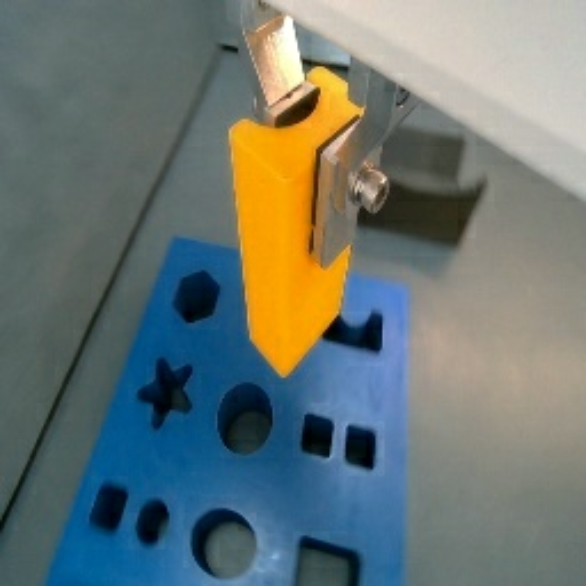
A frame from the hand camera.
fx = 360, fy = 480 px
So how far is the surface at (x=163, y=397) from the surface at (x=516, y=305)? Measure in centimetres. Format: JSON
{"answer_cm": 36.1}
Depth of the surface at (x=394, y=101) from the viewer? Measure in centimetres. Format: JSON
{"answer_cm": 10.0}
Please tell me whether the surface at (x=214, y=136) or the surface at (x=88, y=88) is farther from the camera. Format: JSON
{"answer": "surface at (x=214, y=136)"}
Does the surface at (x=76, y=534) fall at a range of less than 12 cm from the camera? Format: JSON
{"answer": false}
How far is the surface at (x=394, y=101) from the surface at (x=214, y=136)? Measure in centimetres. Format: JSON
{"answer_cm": 43.0}
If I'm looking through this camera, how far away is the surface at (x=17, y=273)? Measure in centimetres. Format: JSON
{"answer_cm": 30.7}
